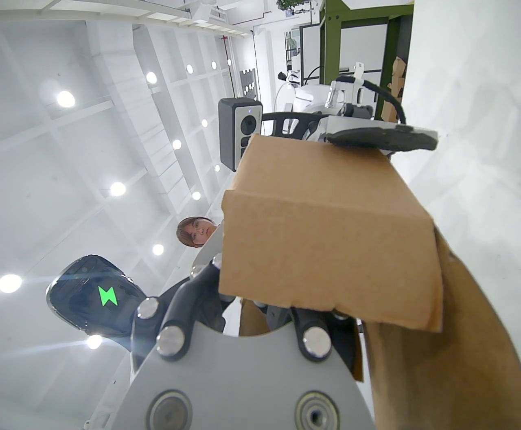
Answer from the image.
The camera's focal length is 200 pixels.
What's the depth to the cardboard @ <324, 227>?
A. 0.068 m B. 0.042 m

A

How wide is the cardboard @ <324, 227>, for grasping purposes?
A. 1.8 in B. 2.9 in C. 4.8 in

B

